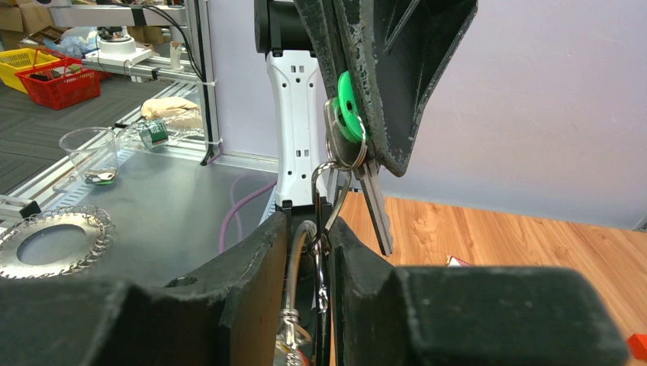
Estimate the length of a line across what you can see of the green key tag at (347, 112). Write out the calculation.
Physical span ≈ 2.0 cm
Endpoints: (340, 75), (353, 142)
Apparent span = sqrt((353 - 340)^2 + (142 - 75)^2) = 68 px
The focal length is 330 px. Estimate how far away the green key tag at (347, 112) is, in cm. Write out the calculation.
Depth = focal length * physical span / apparent span = 330 * 2.0 / 68 = 9.7 cm
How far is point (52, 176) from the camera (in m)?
0.653
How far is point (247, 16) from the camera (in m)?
0.607
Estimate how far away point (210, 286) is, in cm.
6.9
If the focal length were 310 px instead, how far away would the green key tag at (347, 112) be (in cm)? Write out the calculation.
Depth = focal length * physical span / apparent span = 310 * 2.0 / 68 = 9.1 cm
